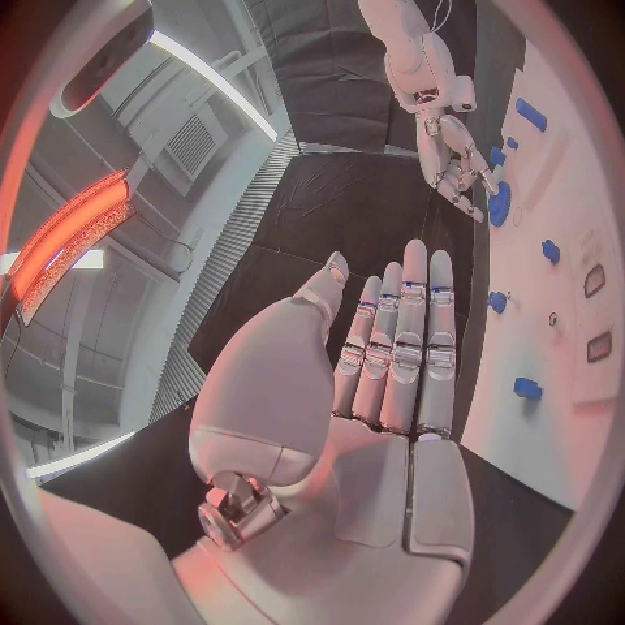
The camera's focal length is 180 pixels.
What's the distance to the point at 360,177 from the camera position?
[a] 1.588 meters
[b] 0.981 meters
=> [b] 0.981 meters
Is the point at 469,241 located more distant from the camera compared to the point at 365,149?
[a] Yes
[b] No
=> [b] No
which is deeper the point at 370,162 or the point at 422,203
[a] the point at 422,203
[b] the point at 370,162
=> [b] the point at 370,162
